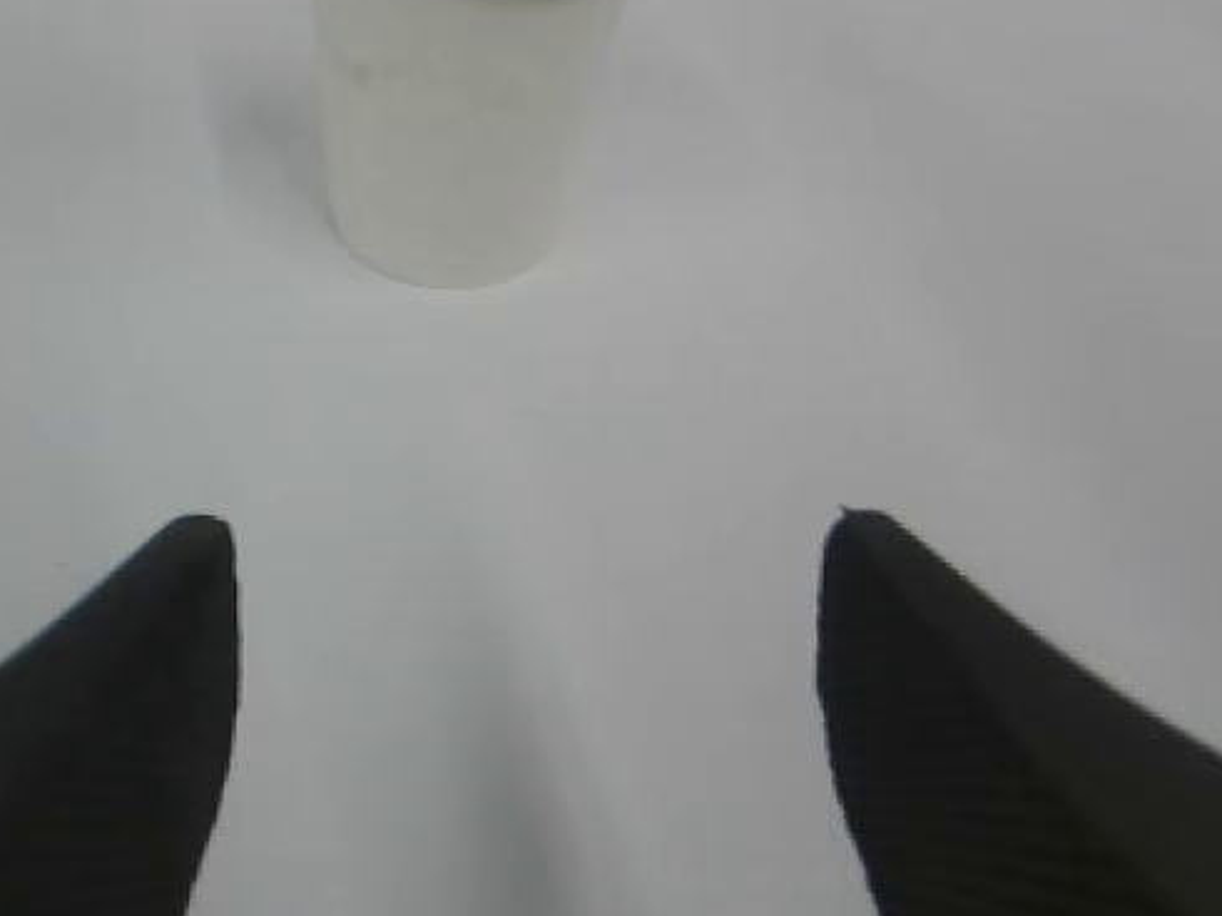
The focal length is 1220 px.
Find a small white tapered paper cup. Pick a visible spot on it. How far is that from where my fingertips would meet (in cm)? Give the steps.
Where the fingertips would meet: pixel (531, 605), depth ≈ 12.0 cm
Small white tapered paper cup: pixel (471, 26), depth ≈ 21.7 cm
Ahead = object depth - fingertip depth = 21.7 - 12.0 = 9.7 cm
Right of the fingertips ≈ -0.9 cm
Down from the fingertips ≈ -7.7 cm
Distance = sqrt(ahead^2 + right^2 + down^2) = sqrt(9.7^2 + (-0.9)^2 + (-7.7)^2) = 12.4 cm
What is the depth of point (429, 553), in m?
0.222
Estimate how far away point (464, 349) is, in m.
0.261
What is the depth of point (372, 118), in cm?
24.1
